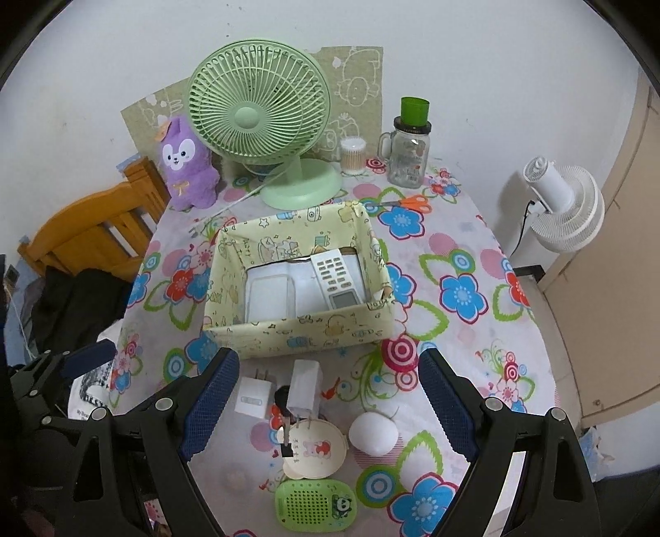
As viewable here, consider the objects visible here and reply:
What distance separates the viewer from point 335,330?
0.257m

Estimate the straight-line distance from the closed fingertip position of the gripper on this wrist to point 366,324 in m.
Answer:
0.132

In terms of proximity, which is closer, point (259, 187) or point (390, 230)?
point (390, 230)

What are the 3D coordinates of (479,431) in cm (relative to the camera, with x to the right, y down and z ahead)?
(4.7, 4.6, 5.9)

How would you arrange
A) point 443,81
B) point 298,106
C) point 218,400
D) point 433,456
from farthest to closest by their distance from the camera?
point 443,81 > point 298,106 > point 433,456 > point 218,400

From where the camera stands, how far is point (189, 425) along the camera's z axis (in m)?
0.062

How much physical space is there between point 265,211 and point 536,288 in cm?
147.1

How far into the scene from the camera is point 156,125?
0.403 m

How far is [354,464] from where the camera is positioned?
0.232 metres

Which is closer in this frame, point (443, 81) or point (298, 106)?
point (298, 106)

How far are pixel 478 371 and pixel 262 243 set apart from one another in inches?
13.29

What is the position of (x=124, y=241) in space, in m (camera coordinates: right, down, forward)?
(-0.681, -0.137, 0.642)

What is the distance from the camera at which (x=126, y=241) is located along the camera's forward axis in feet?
2.047

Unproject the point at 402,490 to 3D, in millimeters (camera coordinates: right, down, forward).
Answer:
(84, 234, 206)

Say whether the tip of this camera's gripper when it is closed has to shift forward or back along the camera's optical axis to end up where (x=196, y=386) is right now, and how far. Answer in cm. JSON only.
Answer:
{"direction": "back", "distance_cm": 5.0}

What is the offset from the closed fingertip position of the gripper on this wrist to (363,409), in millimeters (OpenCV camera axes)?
(40, 111, 139)

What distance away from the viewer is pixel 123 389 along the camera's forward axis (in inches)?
11.29

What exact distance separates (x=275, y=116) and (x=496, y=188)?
2.366 feet

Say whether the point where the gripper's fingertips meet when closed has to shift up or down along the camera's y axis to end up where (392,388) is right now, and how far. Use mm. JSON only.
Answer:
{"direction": "down", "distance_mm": 89}

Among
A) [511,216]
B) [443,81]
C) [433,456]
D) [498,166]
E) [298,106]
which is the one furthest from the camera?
[511,216]

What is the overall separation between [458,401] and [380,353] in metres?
0.238

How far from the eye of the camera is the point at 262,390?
267mm

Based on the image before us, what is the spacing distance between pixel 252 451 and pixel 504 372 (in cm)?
33.9

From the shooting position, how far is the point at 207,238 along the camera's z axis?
0.451 meters

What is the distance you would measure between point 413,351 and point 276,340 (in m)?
0.170

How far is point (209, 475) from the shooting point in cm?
22.4
